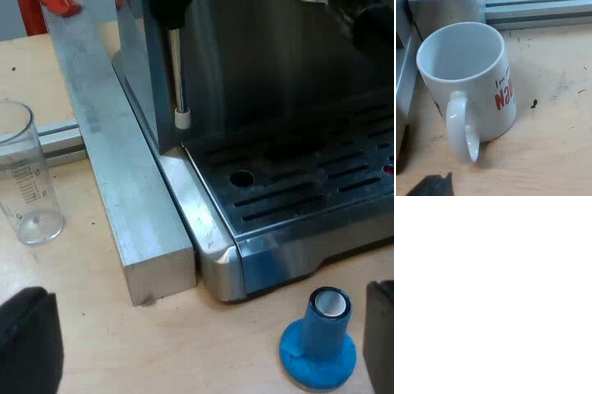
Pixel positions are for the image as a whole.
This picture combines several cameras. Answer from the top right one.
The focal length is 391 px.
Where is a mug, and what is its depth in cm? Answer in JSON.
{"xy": [470, 80], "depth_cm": 33.9}
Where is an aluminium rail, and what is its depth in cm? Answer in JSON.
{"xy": [578, 3], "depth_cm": 49.5}
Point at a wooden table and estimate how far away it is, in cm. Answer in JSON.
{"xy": [591, 112], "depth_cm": 42.2}
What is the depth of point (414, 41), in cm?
45.9
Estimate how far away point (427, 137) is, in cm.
42.1
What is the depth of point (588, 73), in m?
0.46
